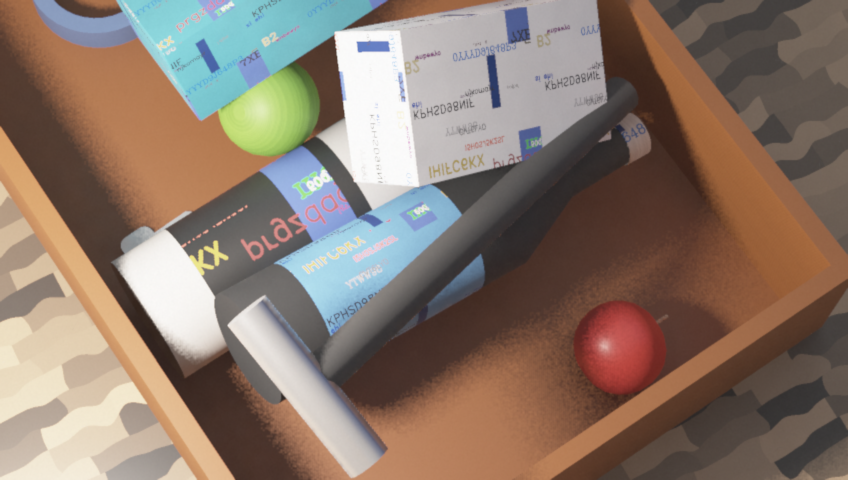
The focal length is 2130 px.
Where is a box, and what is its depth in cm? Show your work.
Position in the image: (467, 87)
Opposite edges: (346, 114), (603, 67)
Apparent size = sqrt((603 - 346)^2 + (114 - 67)^2) = 261 px
Real size ≈ 17.1 cm
Depth = focal length * real size / apparent size = 2130 * 17.1 / 261 = 139.6 cm
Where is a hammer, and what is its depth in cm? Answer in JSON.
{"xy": [408, 293], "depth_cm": 122.7}
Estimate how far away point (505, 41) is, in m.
1.292
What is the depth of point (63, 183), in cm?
144.0
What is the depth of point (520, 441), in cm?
138.6
